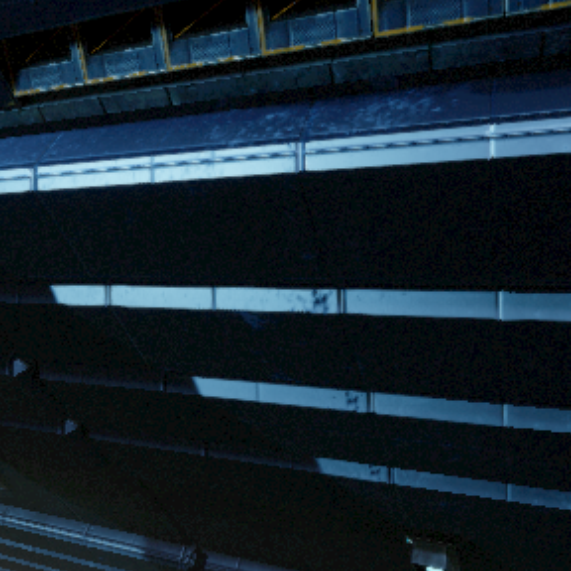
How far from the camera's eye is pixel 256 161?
2.82 metres

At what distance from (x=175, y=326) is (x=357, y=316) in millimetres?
1172

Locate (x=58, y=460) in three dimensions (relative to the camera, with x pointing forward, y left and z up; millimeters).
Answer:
(6277, 2328, -1778)

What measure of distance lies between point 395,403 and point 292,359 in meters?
0.70

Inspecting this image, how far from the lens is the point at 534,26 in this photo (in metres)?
2.58

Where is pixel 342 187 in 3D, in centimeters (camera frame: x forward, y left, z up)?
(277, -23, 43)

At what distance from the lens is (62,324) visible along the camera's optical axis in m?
4.23

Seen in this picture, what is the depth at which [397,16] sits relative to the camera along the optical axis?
2633 millimetres

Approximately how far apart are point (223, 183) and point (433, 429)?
2111 millimetres

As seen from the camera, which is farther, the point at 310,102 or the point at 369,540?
the point at 369,540

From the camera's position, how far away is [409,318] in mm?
3316

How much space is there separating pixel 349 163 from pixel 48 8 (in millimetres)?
1654

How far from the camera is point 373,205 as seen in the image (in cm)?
281

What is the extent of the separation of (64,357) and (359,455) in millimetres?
2238

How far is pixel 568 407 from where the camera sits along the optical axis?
3.73 metres

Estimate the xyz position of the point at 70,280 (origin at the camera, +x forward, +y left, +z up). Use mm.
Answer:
(4046, 1432, 37)

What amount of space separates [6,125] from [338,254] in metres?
2.09

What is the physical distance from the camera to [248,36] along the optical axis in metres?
2.84

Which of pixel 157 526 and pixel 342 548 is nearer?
pixel 342 548

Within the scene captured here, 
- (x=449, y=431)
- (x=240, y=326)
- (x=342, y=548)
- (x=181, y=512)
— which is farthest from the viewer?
(x=181, y=512)

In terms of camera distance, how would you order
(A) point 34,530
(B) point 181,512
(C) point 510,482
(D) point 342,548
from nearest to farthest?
(C) point 510,482 < (D) point 342,548 < (B) point 181,512 < (A) point 34,530

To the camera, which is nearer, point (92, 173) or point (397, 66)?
point (397, 66)

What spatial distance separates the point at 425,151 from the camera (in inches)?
102
